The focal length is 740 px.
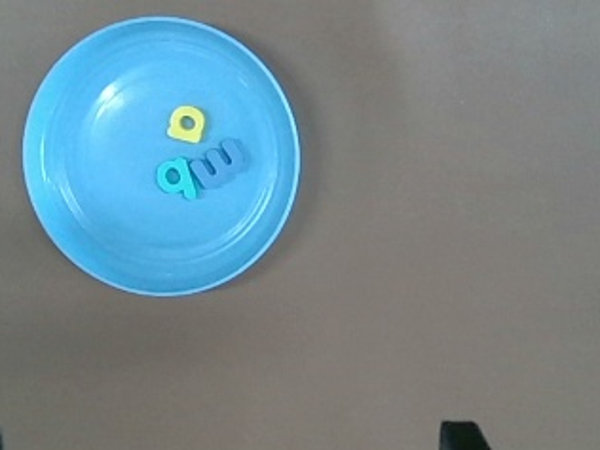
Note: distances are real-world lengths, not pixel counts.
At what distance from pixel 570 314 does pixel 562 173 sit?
0.339ft

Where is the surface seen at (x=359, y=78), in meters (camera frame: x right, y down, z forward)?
(0.043, -0.105, 0.523)

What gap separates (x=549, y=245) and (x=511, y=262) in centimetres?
3.0

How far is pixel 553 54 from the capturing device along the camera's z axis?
1.691 feet

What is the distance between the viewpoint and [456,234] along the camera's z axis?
541 mm

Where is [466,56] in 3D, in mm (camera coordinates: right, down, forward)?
(117, -120, 517)

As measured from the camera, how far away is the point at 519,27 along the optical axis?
1.681 ft

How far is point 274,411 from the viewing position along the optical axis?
1.873ft

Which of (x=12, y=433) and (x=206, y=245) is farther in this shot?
(x=12, y=433)

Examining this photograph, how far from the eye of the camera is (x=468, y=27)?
51.4 centimetres

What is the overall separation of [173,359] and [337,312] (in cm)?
12.9

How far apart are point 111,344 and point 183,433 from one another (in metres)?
0.088

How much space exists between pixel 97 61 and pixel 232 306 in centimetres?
20.5

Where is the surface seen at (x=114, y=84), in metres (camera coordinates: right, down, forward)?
(-0.134, -0.102, 0.523)

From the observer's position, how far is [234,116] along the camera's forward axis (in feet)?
1.724

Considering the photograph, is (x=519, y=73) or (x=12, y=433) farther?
(x=12, y=433)

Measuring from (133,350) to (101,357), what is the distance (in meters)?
0.026

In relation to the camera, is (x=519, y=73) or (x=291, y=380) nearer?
(x=519, y=73)

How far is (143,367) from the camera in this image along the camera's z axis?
568 millimetres

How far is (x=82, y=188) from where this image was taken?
0.537 metres

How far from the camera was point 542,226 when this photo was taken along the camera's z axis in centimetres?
53.8
